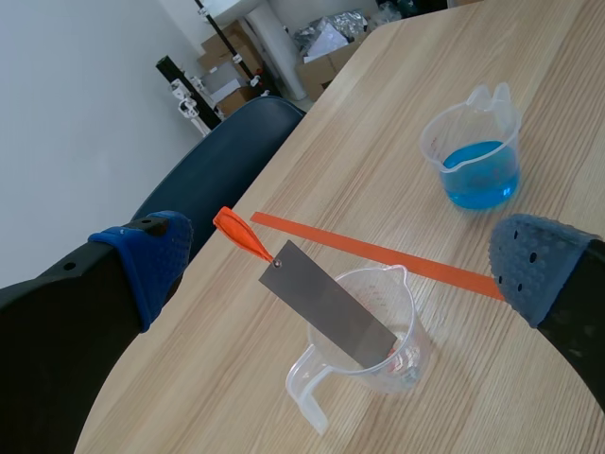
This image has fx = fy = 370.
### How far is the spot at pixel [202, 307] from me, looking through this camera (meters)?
Roughly 0.540 m.

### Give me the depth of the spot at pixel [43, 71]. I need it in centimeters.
It's about 125.0 cm away.

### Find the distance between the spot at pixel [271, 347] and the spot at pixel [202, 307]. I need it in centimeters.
My estimate is 15.5 cm.

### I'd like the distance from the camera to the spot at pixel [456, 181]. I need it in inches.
The spot at pixel [456, 181] sits about 14.6 in away.

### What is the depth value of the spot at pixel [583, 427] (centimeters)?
It's roughly 25.5 cm from the lens.

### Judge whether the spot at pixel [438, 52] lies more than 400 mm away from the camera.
yes

